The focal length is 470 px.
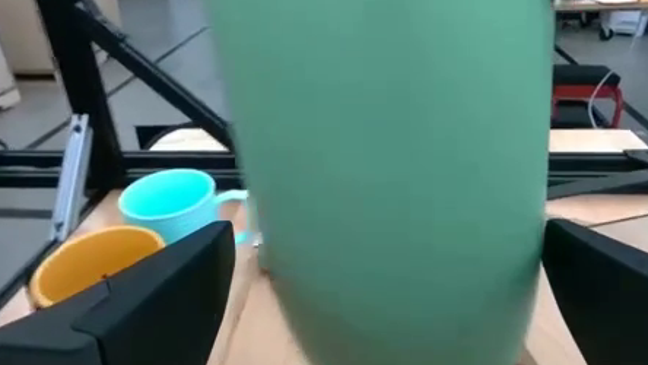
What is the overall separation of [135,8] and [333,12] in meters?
5.628

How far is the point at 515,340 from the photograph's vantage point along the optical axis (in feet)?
0.347

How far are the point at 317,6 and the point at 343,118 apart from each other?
0.019m

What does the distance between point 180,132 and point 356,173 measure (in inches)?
28.32

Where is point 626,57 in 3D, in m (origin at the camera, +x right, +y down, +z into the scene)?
(2.330, -0.958, 3.458)

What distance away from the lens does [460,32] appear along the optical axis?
0.251 feet

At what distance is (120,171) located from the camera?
0.629 m

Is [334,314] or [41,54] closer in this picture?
[334,314]

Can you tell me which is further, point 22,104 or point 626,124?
point 22,104

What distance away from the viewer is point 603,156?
1.957ft

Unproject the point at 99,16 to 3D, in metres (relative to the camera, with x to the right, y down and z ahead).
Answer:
(-0.251, -0.186, 0.525)

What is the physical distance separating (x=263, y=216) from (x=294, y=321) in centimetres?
2.7

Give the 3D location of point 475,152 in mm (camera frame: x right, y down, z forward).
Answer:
(27, -5, 84)

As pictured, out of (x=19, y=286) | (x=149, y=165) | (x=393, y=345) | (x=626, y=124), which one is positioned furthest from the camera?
(x=626, y=124)

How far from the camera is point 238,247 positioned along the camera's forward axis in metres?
0.516

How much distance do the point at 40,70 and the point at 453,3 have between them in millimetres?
4078

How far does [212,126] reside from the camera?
1.878ft

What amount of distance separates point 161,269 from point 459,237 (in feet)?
0.175

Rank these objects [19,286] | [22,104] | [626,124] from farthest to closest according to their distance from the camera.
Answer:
1. [22,104]
2. [626,124]
3. [19,286]

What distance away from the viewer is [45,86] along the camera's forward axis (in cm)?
358.8

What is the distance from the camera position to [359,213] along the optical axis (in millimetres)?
88

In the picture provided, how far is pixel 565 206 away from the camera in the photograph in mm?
536

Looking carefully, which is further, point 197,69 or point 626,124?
point 197,69
